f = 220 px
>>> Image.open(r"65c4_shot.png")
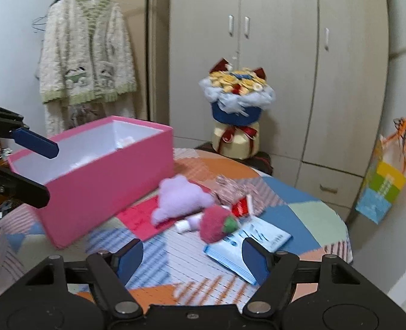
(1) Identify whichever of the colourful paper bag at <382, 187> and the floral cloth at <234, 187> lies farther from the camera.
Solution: colourful paper bag
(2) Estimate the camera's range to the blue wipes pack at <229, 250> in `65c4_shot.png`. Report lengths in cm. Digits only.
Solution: 25.8
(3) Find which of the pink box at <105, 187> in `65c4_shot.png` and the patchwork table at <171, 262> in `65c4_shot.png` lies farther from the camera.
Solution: pink box
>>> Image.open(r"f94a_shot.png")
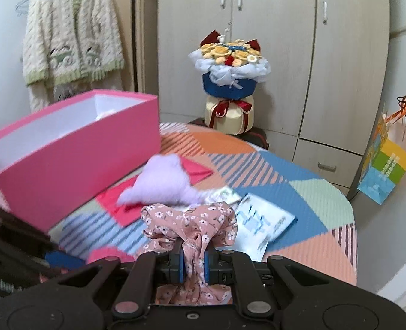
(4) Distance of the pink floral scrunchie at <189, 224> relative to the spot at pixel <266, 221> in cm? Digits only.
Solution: 14.6
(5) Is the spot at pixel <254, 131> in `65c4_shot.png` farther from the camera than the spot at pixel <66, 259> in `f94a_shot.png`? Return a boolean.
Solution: true
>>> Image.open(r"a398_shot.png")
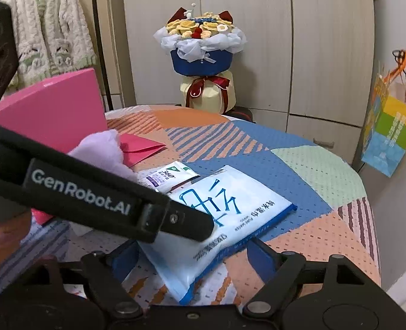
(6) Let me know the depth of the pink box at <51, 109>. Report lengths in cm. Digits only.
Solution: 22.9
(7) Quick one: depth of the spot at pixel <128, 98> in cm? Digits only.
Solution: 119.4
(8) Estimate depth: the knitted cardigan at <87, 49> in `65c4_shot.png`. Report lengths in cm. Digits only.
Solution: 91.7
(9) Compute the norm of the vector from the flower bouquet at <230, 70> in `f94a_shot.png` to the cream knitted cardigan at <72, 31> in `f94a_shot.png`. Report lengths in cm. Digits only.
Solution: 79.7
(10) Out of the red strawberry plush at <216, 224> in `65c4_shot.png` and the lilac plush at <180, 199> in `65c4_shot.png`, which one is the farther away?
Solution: lilac plush
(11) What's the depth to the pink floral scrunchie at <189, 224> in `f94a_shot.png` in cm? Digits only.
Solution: 13.1
